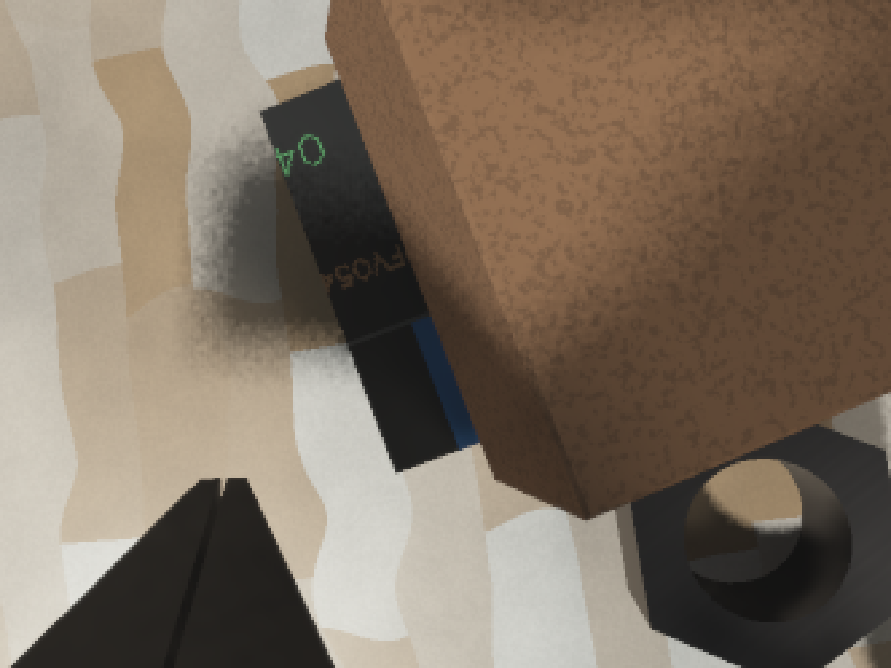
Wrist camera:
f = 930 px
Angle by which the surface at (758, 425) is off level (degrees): 13
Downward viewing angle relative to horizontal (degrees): 88
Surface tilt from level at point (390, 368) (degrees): 0
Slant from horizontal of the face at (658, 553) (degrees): 0
